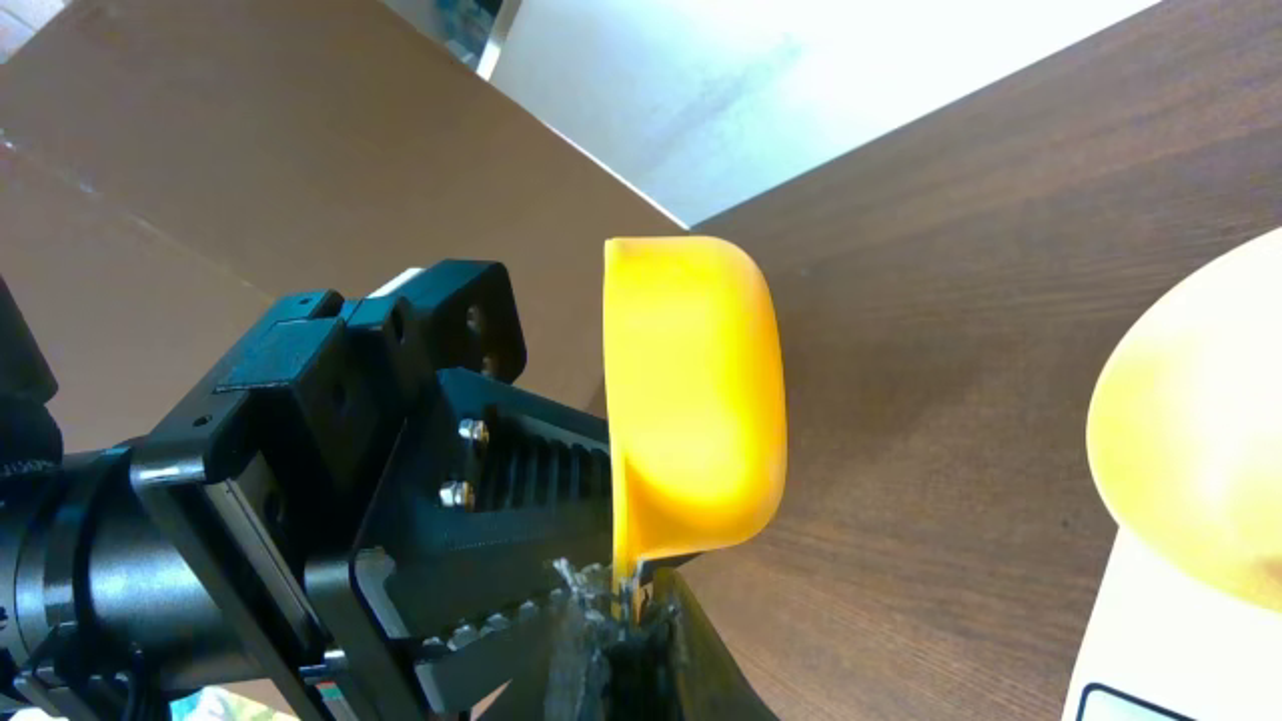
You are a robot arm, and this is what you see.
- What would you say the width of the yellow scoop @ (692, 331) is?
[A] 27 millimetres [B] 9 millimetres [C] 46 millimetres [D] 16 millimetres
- [A] 27 millimetres
